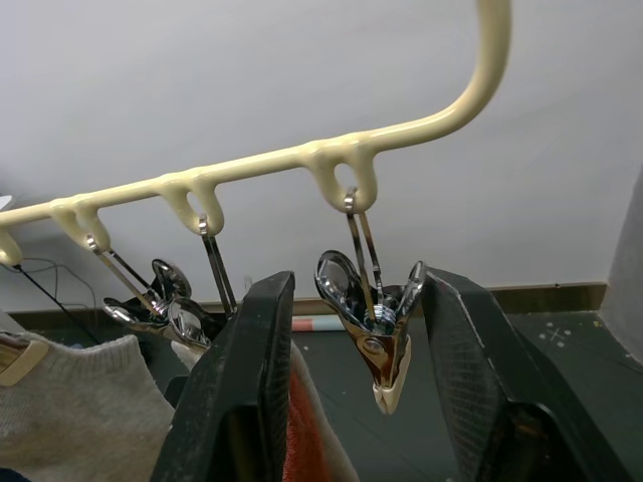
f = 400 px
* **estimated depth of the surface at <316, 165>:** 11.8 centimetres
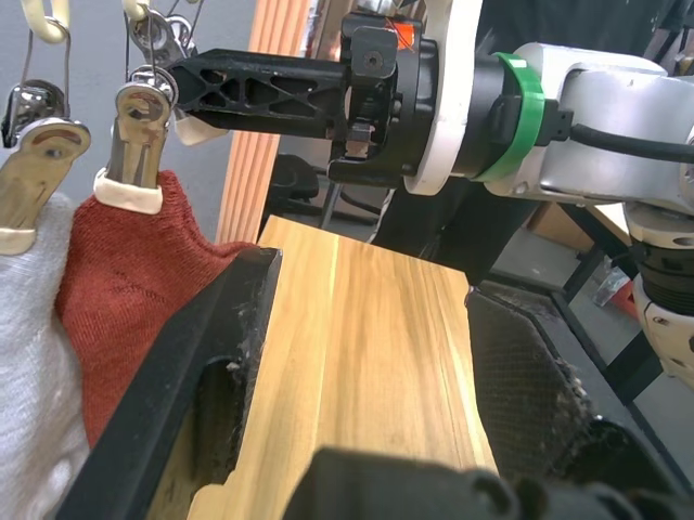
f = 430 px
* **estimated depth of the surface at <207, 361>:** 6.2 centimetres
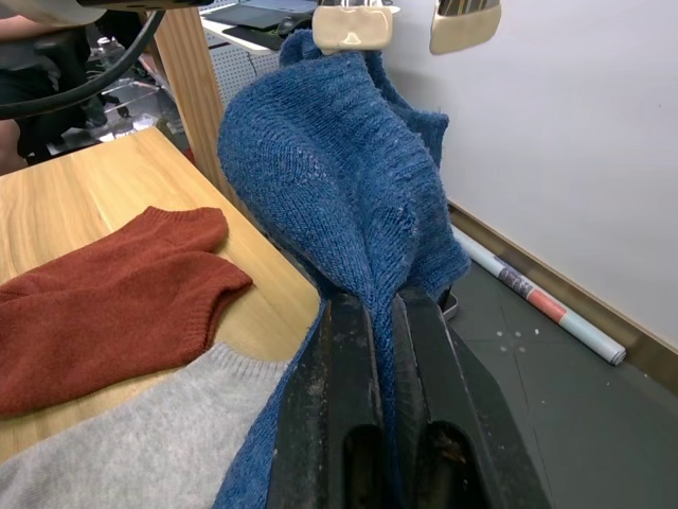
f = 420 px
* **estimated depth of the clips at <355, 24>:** 13.1 centimetres
